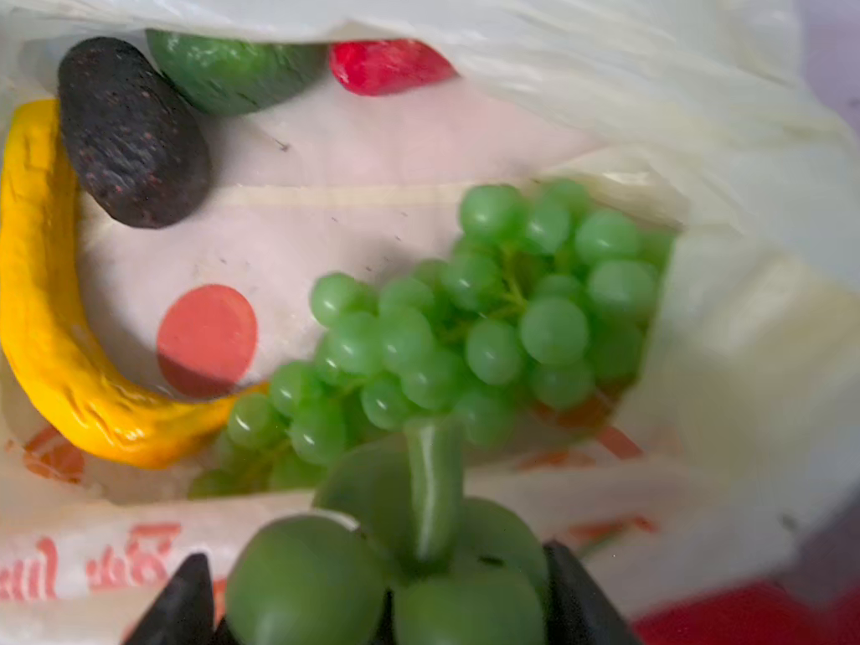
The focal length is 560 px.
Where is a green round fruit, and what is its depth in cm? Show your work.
Position in the image: (229, 73)
Edges: (160, 70), (313, 84)
Apparent size = sqrt((313 - 160)^2 + (84 - 70)^2) = 154 px
Physical size: about 6.4 cm
Depth = focal length * physical size / apparent size = 560 * 6.4 / 154 = 23.3 cm
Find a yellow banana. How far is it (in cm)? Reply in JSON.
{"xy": [37, 320], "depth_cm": 21.4}
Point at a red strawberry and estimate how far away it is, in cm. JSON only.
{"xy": [386, 66], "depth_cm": 23.2}
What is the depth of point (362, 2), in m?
0.123
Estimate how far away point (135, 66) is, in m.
0.230
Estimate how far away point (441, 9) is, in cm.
11.9
